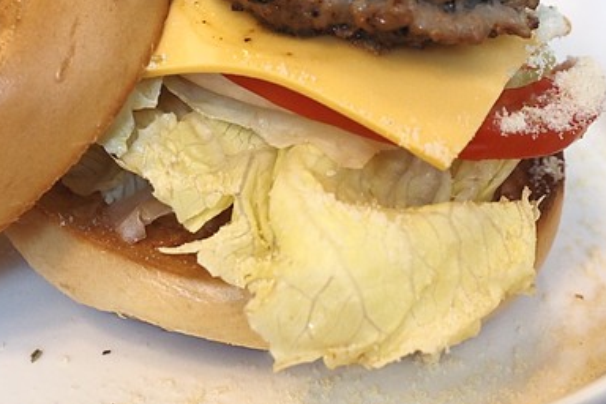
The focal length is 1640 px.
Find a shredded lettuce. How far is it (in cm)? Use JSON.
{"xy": [332, 232], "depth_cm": 30.5}
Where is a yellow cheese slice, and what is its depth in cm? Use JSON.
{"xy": [341, 70], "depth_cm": 31.1}
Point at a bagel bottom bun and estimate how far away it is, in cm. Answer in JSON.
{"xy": [182, 278], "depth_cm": 31.9}
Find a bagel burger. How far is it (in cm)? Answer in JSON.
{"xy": [196, 89], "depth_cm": 32.9}
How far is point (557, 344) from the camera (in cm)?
33.6
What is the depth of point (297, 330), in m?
0.30
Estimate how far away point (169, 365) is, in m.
0.33
